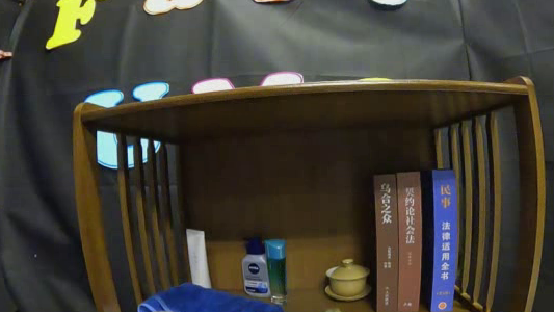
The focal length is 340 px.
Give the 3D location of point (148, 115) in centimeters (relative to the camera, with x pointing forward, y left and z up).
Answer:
(39.1, 15.5, 5.9)

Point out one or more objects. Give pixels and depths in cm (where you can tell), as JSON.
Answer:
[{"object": "brown book", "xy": [386, 243], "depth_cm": 48.7}, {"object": "dark blue book", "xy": [443, 243], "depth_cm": 45.7}, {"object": "wooden shelf cabinet", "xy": [308, 108]}]

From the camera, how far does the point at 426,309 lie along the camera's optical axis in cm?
46.8

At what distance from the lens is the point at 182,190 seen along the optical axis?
0.676 meters

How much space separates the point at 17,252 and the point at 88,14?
1064 mm

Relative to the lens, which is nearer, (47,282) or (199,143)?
(199,143)

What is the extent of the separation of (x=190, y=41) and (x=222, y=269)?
2.756 ft

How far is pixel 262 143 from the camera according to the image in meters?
0.678

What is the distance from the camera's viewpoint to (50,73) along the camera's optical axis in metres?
1.041

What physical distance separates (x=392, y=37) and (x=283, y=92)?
0.888 m

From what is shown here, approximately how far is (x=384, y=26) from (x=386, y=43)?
80 millimetres

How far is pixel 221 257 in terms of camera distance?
2.168 ft

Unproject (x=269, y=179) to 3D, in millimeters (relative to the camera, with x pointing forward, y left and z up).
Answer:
(669, 15, -52)

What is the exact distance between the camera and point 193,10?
1085 mm

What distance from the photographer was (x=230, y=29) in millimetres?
1064

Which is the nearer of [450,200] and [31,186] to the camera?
[450,200]

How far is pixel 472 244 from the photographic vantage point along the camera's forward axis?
0.480 m
